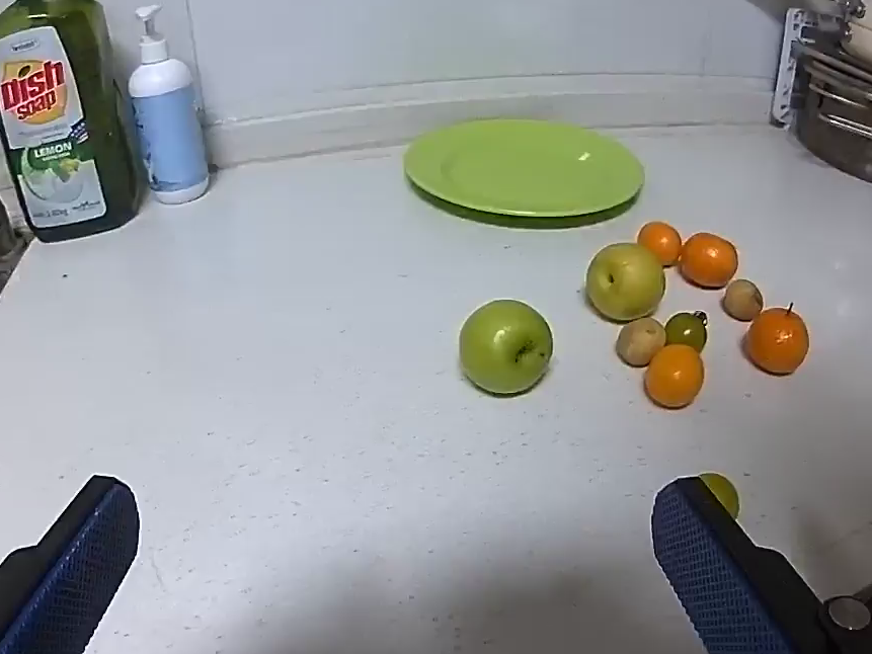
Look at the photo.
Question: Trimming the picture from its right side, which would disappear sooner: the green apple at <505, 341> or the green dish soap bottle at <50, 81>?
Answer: the green apple

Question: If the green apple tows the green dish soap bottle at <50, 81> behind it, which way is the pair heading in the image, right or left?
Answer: right

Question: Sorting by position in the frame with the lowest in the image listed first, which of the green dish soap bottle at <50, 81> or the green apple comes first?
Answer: the green apple

